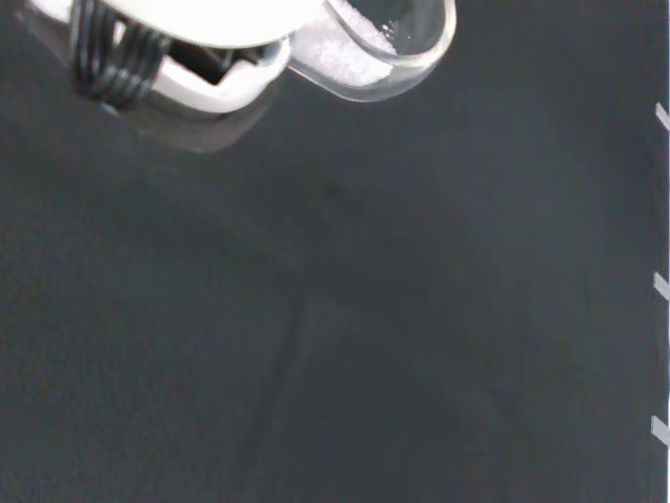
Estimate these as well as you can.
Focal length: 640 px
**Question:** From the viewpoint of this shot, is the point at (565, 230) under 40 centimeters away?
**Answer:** no

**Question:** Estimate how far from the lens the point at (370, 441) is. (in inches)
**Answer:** Somewhere near 15.6 inches.

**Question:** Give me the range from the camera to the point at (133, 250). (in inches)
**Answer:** That's 12.5 inches.

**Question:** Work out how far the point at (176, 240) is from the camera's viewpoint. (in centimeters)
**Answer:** 33.4 centimeters or so.

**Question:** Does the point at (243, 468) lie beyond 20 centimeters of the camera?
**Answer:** yes

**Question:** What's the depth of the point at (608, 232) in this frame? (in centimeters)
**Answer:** That's 67.4 centimeters.

